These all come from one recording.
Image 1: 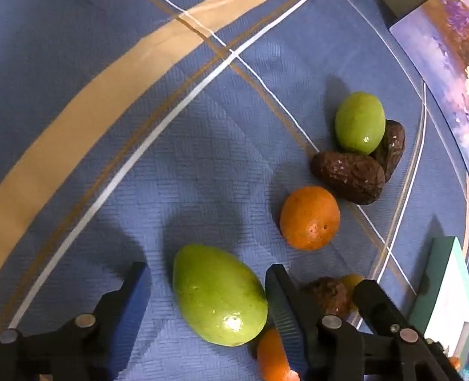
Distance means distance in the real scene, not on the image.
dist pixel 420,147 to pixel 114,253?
323 mm

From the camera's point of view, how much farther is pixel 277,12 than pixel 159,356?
75 mm

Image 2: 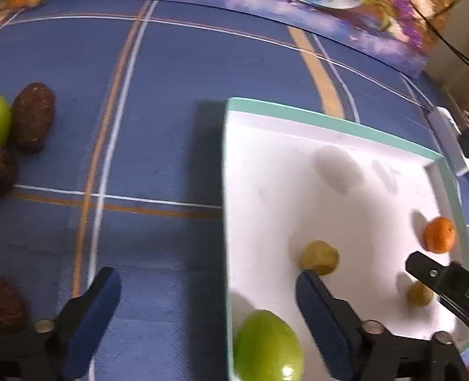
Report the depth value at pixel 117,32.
242 mm

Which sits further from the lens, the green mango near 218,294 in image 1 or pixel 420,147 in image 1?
pixel 420,147 in image 1

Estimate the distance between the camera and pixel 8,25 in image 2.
210 mm

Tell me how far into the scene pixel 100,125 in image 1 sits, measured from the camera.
120 mm

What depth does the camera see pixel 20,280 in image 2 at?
125 mm

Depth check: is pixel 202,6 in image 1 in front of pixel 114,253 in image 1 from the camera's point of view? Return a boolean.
false

